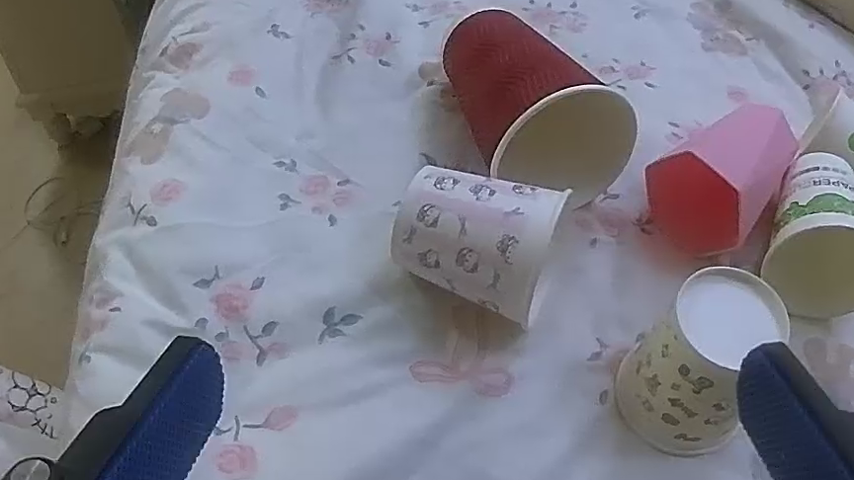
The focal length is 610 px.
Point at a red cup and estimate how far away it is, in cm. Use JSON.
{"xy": [535, 116], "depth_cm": 29.3}
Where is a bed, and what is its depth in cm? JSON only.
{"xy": [377, 476], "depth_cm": 23.1}
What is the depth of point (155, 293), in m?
0.268
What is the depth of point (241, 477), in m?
0.218
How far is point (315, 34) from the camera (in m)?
0.432
